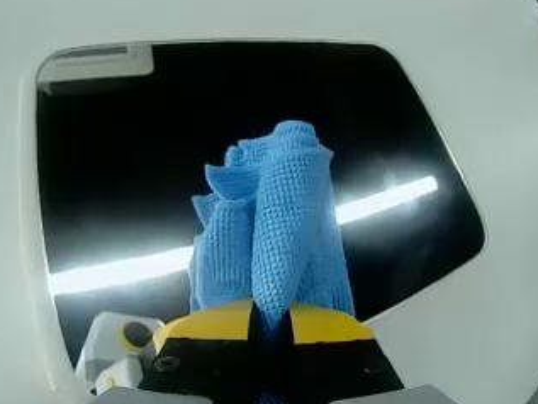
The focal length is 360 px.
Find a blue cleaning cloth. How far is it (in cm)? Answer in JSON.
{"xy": [269, 245], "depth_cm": 12.4}
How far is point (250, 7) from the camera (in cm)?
22.5
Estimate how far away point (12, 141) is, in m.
0.133
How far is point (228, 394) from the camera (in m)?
0.066
